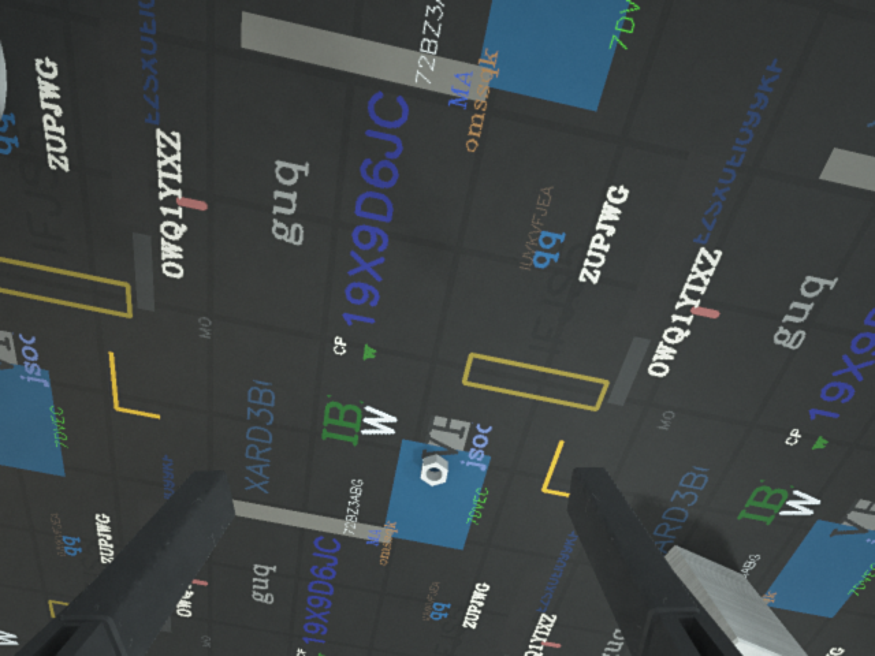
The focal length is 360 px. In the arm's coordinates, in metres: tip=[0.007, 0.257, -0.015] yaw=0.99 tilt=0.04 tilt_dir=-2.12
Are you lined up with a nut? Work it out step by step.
Nut: pixel (434, 474)
Where the gripper would land: (419, 386)
Error right in the picture ≈ 0.008 m
Error up in the picture ≈ -0.050 m
Picture right, in the arm's axes = (cos(yaw), sin(yaw)) = (cos(0.99), sin(0.99)) = (0.549, 0.836)
Picture up, in the arm's axes = (-sin(yaw), cos(yaw)) = (-0.836, 0.549)
Move = error right × picture right + error up × picture up = 0.008 × (0.549, 0.836) + (-0.050) × (-0.836, 0.549) = (0.046, -0.021) m
Goal = tip + move = (0.007, 0.257) + (0.046, -0.021) = (0.053, 0.236) m
Distance to move = √(0.046² + (-0.021)²) = 0.051 m
Lined up (within 0.02 m)? 0.051 ≥ 0.02, so no
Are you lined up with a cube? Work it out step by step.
Cube: pixel (733, 606)
Where the gripper would land: (419, 386)
Error right in the picture ≈ 0.155 m
Error up in the picture ≈ -0.102 m
Picture right, in the arm's axes = (cos(yaw), sin(yaw)) = (cos(0.99), sin(0.99)) = (0.549, 0.836)
Picture up, in the arm's axes = (-sin(yaw), cos(yaw)) = (-0.836, 0.549)
Move = error right × picture right + error up × picture up = 0.155 × (0.549, 0.836) + (-0.102) × (-0.836, 0.549) = (0.170, 0.074) m
Goal = tip + move = (0.007, 0.257) + (0.170, 0.074) = (0.177, 0.331) m
Distance to move = √(0.170² + 0.074²) = 0.185 m
Lined up (within 0.02 m)? 0.185 ≥ 0.02, so no
